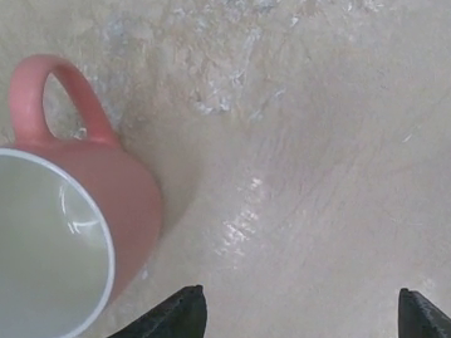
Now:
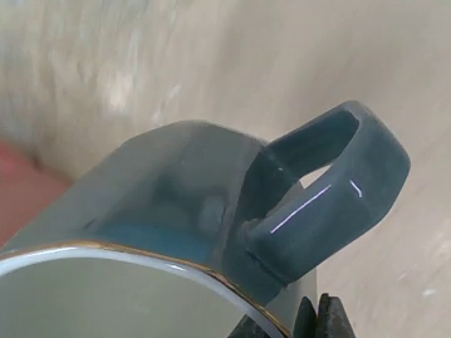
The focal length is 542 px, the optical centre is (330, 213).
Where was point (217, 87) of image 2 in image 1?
[322, 94]
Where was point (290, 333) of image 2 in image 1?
on the gripper
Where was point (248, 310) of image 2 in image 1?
moved
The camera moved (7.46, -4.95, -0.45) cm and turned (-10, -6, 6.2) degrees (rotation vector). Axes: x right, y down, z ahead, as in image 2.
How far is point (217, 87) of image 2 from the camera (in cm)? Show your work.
In image 1: (322, 94)
Lens distortion: small
With the camera's turn undone = (322, 94) rotated by (10, 6, -6.2) degrees = (361, -12)
Shift in x = 361 - 217 = 144 px
Pixels from centre = 361 - 330 = 31 px
Depth = (focal length · move right - pixels from centre · move ahead) / shift = (542 · 7.46 - 31 · (-0.45)) / 144 = (4043.32 - (-13.95)) / 144 = 4057.27 / 144 = 28.2 cm
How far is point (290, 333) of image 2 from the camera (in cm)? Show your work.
In image 1: it moves with the camera, so can't triangulate
Depth by eye ≈ 10.4 cm
